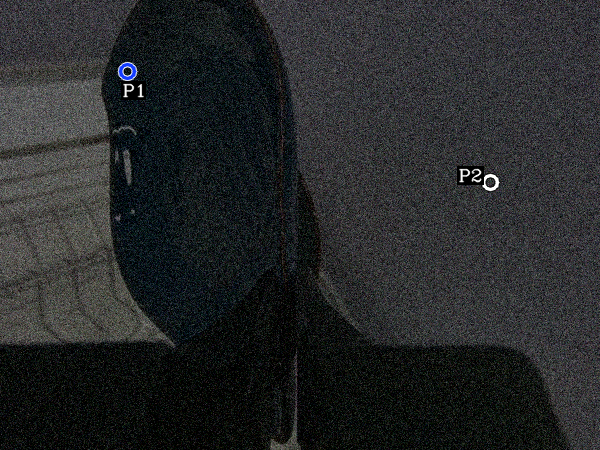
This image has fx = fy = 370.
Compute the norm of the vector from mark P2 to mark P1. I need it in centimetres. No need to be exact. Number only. 32
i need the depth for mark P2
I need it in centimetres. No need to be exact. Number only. 35
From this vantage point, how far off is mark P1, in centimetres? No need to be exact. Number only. 20
